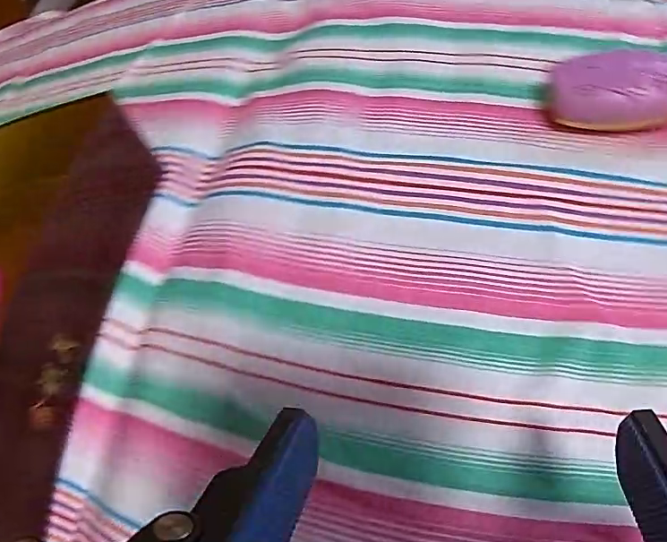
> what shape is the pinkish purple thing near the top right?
a rounded oval
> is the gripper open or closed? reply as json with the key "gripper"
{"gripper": "open"}
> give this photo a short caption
robot gripper over a striped cloth
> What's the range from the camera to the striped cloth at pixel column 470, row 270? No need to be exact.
About 199 millimetres.
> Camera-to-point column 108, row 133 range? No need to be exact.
About 240 millimetres.
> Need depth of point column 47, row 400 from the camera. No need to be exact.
About 204 millimetres.
